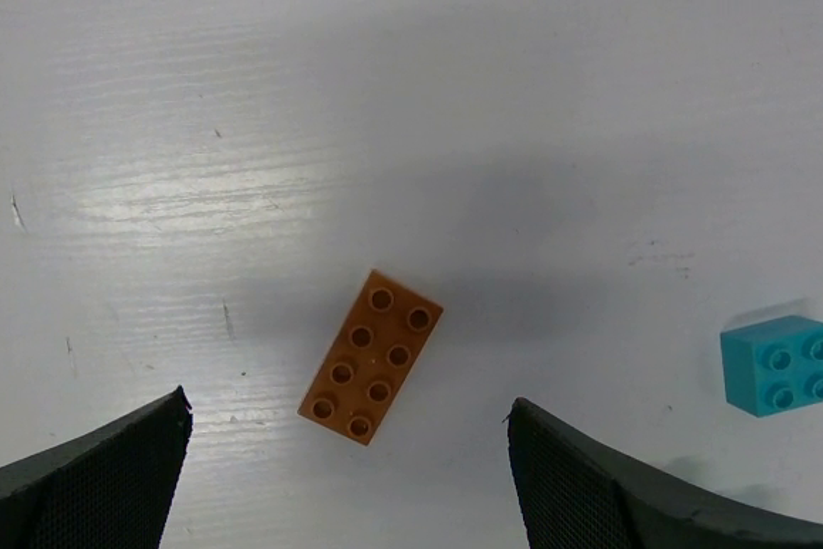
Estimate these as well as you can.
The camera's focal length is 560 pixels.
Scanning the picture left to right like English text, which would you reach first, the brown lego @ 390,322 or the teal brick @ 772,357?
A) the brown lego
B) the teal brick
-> A
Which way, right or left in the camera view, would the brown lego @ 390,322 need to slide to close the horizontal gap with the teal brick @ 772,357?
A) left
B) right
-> B
